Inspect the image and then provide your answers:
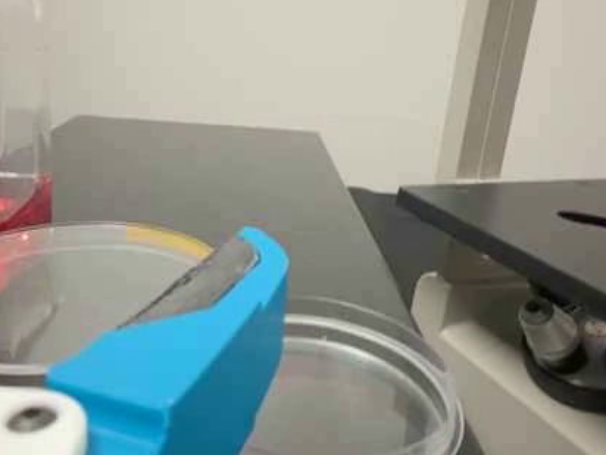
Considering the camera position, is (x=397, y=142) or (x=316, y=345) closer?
(x=316, y=345)

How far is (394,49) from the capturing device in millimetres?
1041

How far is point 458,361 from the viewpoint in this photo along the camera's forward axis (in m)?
0.40

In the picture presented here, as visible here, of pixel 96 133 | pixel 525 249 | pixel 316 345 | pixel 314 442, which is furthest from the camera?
pixel 96 133

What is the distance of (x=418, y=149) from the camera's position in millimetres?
1100

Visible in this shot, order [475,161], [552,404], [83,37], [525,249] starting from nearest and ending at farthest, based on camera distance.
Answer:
1. [525,249]
2. [552,404]
3. [475,161]
4. [83,37]

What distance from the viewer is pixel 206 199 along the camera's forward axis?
41.0cm

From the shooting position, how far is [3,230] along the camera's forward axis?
10.29 inches

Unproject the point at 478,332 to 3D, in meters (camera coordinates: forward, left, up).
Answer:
(0.412, -0.109, -0.064)

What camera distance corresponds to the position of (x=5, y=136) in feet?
0.83

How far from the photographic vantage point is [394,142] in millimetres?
1092

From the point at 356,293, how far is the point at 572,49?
0.90 metres

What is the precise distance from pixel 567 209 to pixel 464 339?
0.10m

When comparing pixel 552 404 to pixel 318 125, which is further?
pixel 318 125

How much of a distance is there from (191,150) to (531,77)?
0.71 m

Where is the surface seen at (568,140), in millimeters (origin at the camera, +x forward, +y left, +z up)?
(1090, -440, 146)

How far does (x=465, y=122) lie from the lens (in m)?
0.44

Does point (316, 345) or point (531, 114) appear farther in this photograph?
point (531, 114)

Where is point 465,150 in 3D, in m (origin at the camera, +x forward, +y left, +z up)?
(0.447, -0.112, 0.053)

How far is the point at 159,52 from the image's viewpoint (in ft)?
3.33

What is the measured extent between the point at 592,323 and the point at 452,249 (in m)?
0.09

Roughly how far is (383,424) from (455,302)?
0.740 ft

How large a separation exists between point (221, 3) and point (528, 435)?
0.83m
